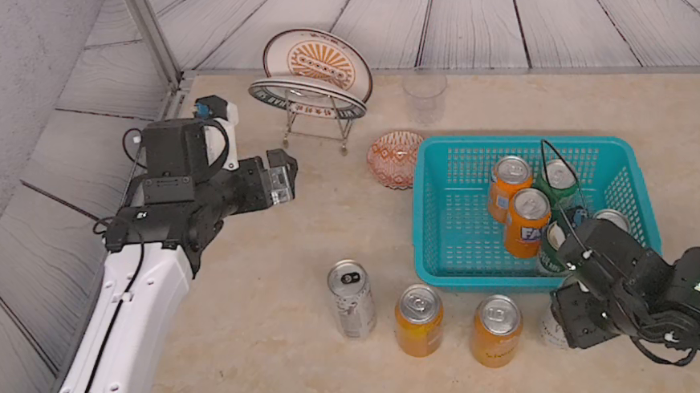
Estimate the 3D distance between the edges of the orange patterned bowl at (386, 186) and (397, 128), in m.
0.10
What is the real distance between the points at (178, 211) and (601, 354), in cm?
62.7
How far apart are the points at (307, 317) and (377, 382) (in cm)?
14.4
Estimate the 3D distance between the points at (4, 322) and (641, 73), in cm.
115.1
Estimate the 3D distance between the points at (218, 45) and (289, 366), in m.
0.66
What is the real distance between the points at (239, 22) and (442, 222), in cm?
55.7
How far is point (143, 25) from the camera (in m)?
1.14
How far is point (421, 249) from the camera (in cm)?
86.4
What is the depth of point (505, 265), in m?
0.97
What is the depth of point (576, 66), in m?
1.27
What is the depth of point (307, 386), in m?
0.84
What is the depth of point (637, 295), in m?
0.56
